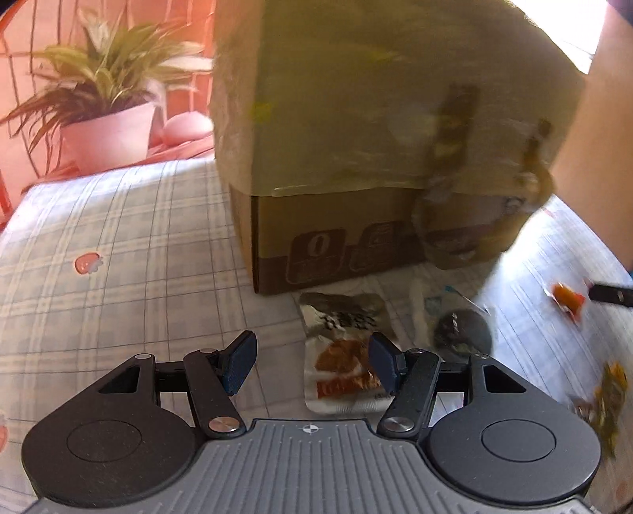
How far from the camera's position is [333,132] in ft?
0.392

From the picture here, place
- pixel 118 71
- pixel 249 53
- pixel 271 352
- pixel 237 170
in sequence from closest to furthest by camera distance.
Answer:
pixel 249 53 < pixel 237 170 < pixel 271 352 < pixel 118 71

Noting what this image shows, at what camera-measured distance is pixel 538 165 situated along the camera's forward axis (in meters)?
0.189

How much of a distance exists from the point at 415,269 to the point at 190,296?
0.582 feet

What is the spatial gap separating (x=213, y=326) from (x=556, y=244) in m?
0.444

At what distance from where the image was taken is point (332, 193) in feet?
0.478

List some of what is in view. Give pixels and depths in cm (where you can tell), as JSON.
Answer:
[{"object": "tall cardboard box", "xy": [376, 131], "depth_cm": 12.4}, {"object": "yellow-brown packet", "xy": [605, 399]}, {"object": "dark round snack", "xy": [463, 332], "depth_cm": 17.4}]

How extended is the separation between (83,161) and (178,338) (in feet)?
1.108

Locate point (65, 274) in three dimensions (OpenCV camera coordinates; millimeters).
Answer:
(-204, 8, 180)

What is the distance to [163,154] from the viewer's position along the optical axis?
38.0 cm

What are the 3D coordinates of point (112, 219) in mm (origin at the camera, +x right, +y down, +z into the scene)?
(-189, -44, 230)

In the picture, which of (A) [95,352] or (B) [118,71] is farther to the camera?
(B) [118,71]

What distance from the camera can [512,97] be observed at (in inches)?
5.07

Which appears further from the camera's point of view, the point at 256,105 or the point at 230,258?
the point at 230,258

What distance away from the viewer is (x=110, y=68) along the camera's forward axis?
0.806 ft

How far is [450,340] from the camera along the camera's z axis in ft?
0.564

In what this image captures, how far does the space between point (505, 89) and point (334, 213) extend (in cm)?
13.4

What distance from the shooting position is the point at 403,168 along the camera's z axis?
14.7cm
